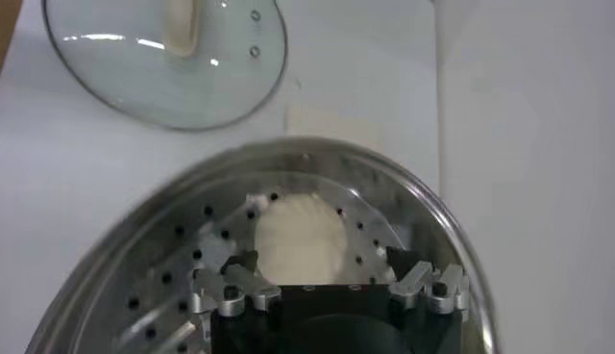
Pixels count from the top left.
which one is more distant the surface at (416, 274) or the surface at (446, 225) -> the surface at (446, 225)
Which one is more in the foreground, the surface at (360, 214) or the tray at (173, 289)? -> That's the tray at (173, 289).
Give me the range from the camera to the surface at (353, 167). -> 26.0 cm from the camera.
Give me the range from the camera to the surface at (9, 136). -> 32.5 cm from the camera.
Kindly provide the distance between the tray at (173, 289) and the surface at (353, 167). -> It's about 16.1 cm.
